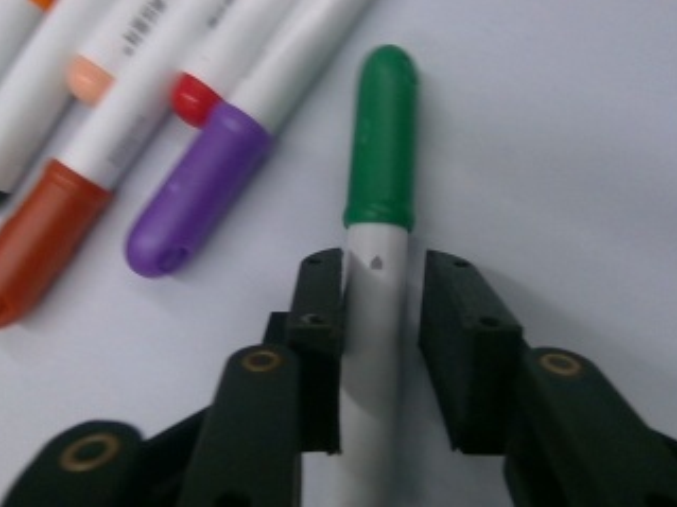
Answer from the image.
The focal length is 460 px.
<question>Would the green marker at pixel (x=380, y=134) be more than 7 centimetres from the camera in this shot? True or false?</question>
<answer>True.</answer>
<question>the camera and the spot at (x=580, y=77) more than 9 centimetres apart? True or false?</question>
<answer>True.</answer>
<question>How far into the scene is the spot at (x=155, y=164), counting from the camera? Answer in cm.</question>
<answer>13.2 centimetres.</answer>
